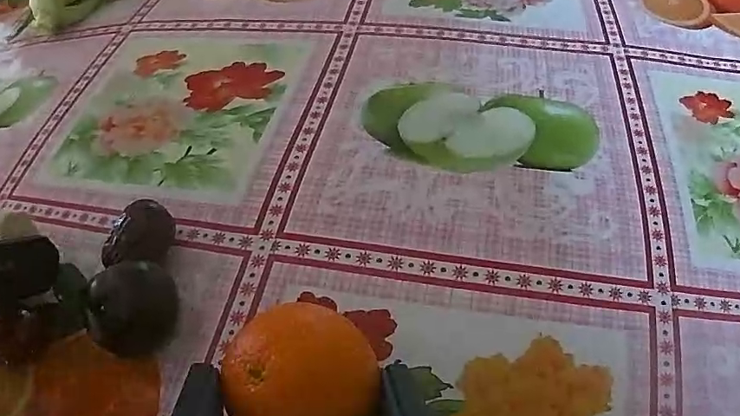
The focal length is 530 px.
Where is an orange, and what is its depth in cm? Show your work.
Location: (299, 374)
Edge pixels: (221, 388), (378, 371)
Size in the image = sqrt((378 - 221)^2 + (388 - 371)^2) = 158 px
True size ≈ 3.5 cm
Depth = focal length * true size / size in the image = 530 * 3.5 / 158 = 11.7 cm
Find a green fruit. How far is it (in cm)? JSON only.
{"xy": [568, 135], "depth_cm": 16.6}
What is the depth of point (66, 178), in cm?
20.0
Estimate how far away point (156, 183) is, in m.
0.19
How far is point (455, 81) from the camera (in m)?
0.19
